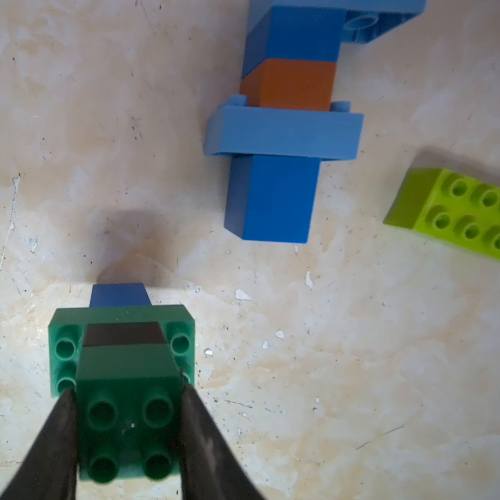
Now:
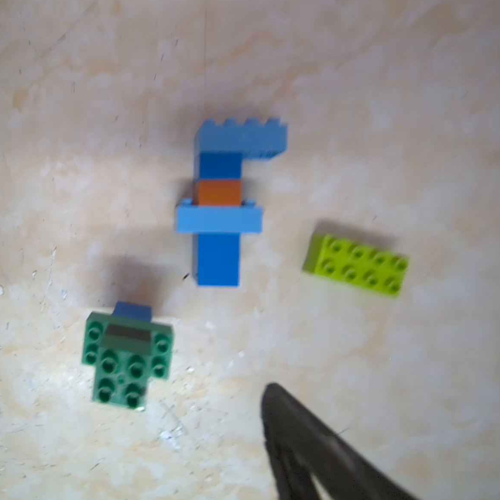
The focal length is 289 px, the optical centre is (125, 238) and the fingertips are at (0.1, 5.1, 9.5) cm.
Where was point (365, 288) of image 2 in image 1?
[478, 251]
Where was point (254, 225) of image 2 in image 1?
[347, 145]
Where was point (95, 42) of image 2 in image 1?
out of view
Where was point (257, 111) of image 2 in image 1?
out of view
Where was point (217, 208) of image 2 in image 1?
[290, 114]
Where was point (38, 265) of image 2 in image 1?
out of view
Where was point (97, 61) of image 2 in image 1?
out of view
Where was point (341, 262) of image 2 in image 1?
[459, 212]
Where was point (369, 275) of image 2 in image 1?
[495, 234]
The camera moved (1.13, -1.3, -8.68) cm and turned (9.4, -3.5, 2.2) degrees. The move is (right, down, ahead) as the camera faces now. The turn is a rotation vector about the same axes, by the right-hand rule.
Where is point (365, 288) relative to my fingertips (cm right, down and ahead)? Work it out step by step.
Match in image 1: (478, 251)
Lens distortion: small
With the camera's turn undone = (478, 251) rotated by (-9.4, 3.5, -2.2) degrees = (534, 287)
Parallax in x = 534 − 365 = 169 px
Pixels from centre = 534 − 125 = 409 px
Depth = (focal length × move right − pixels from centre × move ahead) ÷ parallax = (289 × 1.13 − 409 × (-8.68)) ÷ 169 = (326.57 − (-3550.12)) ÷ 169 = 3876.69 ÷ 169 = 22.9 cm
Right of the camera ≈ 19.1 cm
Down from the camera ≈ 3.7 cm
Offset = (right, down, depth) − fingertips = (19.1, 3.7, 22.9) − (0.1, 5.1, 9.5) = (19.0, -1.4, 13.4) cm
Would closing now pinch that exact spot? no
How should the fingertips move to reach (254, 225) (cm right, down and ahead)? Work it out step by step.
Match in image 1: (347, 145)
Lens distortion: small
With the camera's turn undone = (347, 145) rotated by (-9.4, 3.5, -2.2) degrees = (363, 183)
Parallax in x = 363 − 254 = 109 px
Pixels from centre = 363 − 125 = 238 px
Depth = (focal length × move right − pixels from centre × move ahead) ÷ parallax = (289 × 1.13 − 238 × (-8.68)) ÷ 109 = (326.57 − (-2065.84)) ÷ 109 = 2392.41 ÷ 109 = 21.9 cm
Right of the camera = (x − centre x) × depth ÷ focal length = (254 − 125) × 21.9 ÷ 289 = 9.8 cm
Down from the camera = (y − centre y) × depth ÷ focal length = (225 − 238) × 21.9 ÷ 289 = -1.0 cm
Offset = (right, down, depth) − fingertips = (9.8, -1.0, 21.9) − (0.1, 5.1, 9.5) = (9.7, -6.1, 12.4) cm
Would closing now pinch that exact spot? no
